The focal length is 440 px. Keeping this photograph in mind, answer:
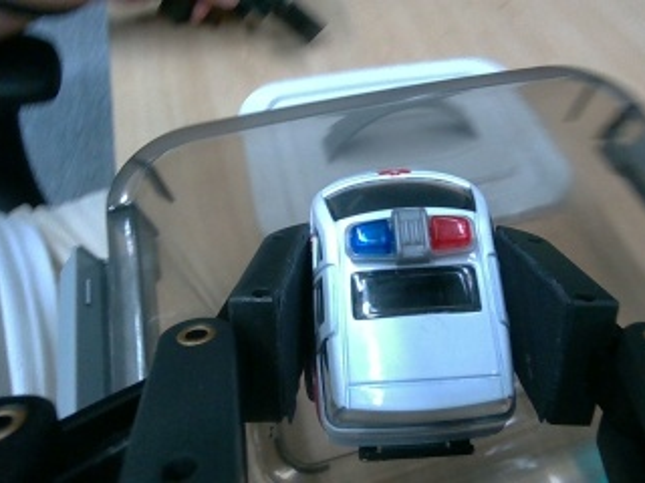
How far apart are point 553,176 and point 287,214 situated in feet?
0.681

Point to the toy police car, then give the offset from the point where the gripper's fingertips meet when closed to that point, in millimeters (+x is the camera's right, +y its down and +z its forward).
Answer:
(414, 323), offset (0, 9, -28)

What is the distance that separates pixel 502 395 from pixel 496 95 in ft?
0.558

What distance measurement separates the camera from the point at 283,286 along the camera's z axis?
7.8 cm

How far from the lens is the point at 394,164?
13.10 inches

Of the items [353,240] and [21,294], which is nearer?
[353,240]

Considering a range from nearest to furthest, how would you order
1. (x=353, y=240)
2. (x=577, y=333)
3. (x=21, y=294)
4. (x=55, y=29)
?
(x=577, y=333), (x=353, y=240), (x=21, y=294), (x=55, y=29)

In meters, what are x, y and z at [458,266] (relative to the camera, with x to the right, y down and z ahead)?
(0.028, 0.005, 0.088)

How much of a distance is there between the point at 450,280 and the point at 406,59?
370 millimetres

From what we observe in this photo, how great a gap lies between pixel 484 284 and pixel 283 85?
33.3 centimetres

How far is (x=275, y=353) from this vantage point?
75 mm

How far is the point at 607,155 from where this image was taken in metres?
0.209

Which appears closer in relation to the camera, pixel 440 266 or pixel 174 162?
pixel 440 266

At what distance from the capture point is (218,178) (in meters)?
0.208

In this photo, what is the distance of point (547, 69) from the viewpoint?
0.208 m

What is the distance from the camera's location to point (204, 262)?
24.1 centimetres

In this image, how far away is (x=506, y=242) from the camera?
3.62 inches

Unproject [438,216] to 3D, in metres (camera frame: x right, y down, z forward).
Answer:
(0.025, -0.005, 0.092)
